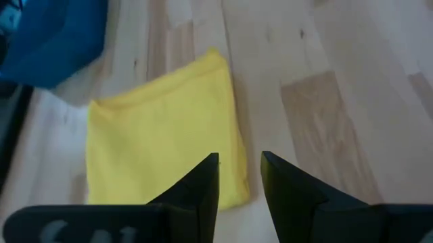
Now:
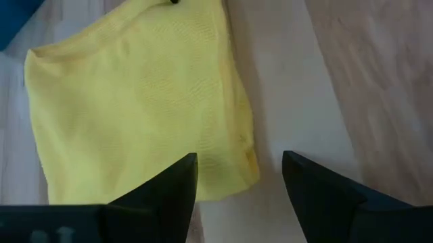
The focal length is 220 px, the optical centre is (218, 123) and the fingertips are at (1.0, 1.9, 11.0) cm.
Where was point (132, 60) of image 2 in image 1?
[168, 114]
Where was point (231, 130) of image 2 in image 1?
[234, 166]
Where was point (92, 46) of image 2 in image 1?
[138, 102]
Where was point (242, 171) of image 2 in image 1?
[239, 189]
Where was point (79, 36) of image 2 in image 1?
[129, 93]
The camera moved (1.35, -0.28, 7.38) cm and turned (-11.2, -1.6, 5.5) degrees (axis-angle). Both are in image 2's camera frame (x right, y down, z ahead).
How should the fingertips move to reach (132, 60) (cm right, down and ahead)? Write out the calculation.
Match in image 1: (168, 114)
Lens distortion: small
Without the rotation = (168, 114) rotated by (11.2, 1.6, -5.5) degrees = (171, 75)
Disparity in x = 171 - 132 = 39 px
Pixels from centre = 171 - 218 = -47 px
Depth = (focal length × move right - pixels from centre × move ahead) / disparity = (220 × 1.35 - (-47) × 7.38) / 39 = (297 - (-346.86)) / 39 = 643.86 / 39 = 16.5 cm
Right of the camera = (x - centre x) × depth / focal length = (132 - 218) × 16.5 / 220 = -6.5 cm
Down from the camera = (y - centre y) × depth / focal length = (60 - 123) × 16.5 / 220 = -4.7 cm
Offset = (right, down, depth) - fingertips = (-6.5, -4.7, 16.5) - (1.0, 1.9, 11.0) = (-7.5, -6.6, 5.5) cm
If I closed now, would that point be between the fingertips? no
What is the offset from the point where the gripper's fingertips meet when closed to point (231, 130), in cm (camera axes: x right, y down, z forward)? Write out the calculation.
Match in image 1: (234, 166)
Lens distortion: small
Without the rotation = (234, 166) rotated by (11.2, 1.6, -5.5) degrees = (242, 121)
Disparity in x = 242 - 231 = 11 px
Pixels from centre = 242 - 218 = 24 px
Depth = (focal length × move right - pixels from centre × move ahead) / disparity = (220 × 1.35 - 24 × 7.38) / 11 = (297 - 177.12) / 11 = 119.88 / 11 = 10.9 cm
Right of the camera = (x - centre x) × depth / focal length = (231 - 218) × 10.9 / 220 = 0.6 cm
Down from the camera = (y - centre y) × depth / focal length = (130 - 123) × 10.9 / 220 = 0.3 cm
Offset = (right, down, depth) - fingertips = (0.6, 0.3, 10.9) - (1.0, 1.9, 11.0) = (-0.4, -1.6, -0.1) cm
If I closed now, would that point be between the fingertips? maybe
